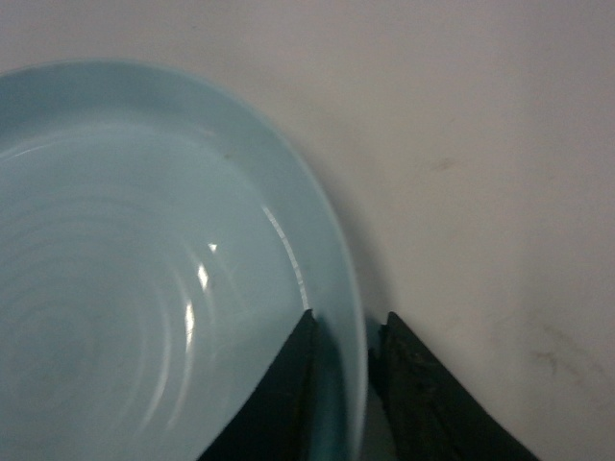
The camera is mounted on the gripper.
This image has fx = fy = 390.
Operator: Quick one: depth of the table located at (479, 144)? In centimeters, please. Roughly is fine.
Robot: Approximately 11 cm
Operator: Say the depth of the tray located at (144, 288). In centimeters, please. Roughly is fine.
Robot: Approximately 11 cm
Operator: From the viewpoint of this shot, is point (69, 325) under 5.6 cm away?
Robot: Nope
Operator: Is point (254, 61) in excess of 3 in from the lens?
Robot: Yep
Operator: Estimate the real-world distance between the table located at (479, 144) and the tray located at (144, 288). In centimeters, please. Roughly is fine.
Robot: Approximately 11 cm
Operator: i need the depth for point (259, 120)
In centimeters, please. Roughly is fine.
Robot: Approximately 11 cm
